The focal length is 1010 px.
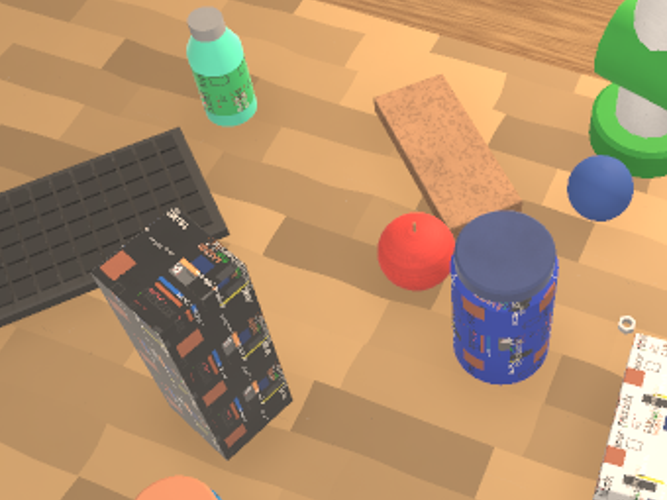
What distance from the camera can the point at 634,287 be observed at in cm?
81.6

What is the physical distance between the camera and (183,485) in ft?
2.172

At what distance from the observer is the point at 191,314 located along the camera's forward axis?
2.051 ft

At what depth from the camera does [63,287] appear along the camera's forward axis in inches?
34.11

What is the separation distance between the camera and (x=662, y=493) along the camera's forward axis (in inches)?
25.51

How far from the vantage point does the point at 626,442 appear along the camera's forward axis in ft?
2.202

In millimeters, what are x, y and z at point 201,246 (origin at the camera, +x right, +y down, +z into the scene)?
(-82, -2, 647)

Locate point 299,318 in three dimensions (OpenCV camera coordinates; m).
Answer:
(-0.027, 0.057, 0.838)

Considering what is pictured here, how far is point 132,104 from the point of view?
994mm

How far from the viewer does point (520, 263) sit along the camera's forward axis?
0.680 m

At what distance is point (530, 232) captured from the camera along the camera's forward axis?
69.3 cm
